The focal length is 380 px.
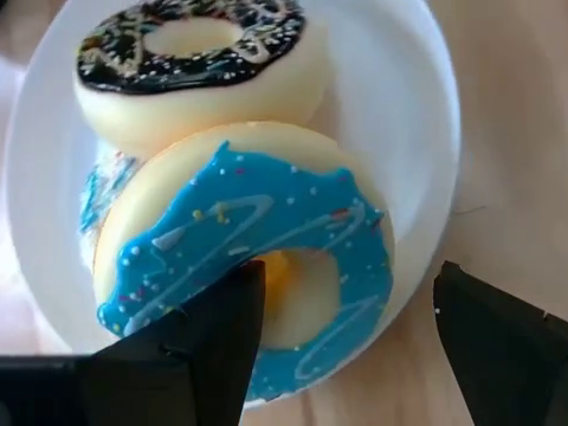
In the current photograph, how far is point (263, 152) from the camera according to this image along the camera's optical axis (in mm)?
86

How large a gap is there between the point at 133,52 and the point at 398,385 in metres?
0.134

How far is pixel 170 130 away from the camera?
0.328ft

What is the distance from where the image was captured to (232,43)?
0.106 metres

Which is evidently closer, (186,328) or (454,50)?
(186,328)

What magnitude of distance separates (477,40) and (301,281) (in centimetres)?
10.9

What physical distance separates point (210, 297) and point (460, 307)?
0.184 feet

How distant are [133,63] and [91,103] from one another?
0.60 inches

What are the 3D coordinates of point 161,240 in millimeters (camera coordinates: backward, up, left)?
(-85, -6, 26)

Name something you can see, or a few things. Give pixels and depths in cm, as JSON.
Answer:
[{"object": "blue-iced donut", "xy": [255, 241], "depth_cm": 9.0}, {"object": "white plate", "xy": [437, 130], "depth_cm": 13.2}, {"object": "chocolate-iced donut", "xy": [195, 59], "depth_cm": 10.3}]

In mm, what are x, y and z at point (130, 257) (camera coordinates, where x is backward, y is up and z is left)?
(-85, -10, 32)

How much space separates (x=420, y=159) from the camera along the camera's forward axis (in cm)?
13.4

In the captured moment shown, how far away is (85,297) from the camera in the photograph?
168 millimetres

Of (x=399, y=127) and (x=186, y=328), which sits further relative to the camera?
(x=399, y=127)

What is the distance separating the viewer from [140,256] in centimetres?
8.5

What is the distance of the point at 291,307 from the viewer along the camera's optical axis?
0.338 ft

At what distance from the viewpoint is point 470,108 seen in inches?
5.17

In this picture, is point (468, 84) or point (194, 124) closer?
point (194, 124)
